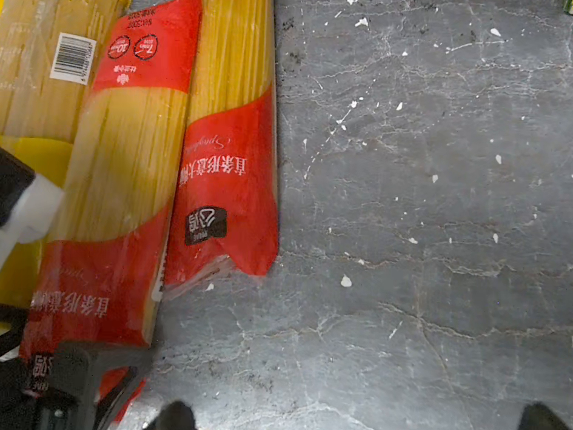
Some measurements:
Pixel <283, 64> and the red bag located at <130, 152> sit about 13.2 cm from each other.
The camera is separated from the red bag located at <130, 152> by 31.0 cm.
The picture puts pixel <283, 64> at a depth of 33.8 cm.
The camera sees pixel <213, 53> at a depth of 31.4 cm.
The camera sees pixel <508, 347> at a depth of 25.5 cm.
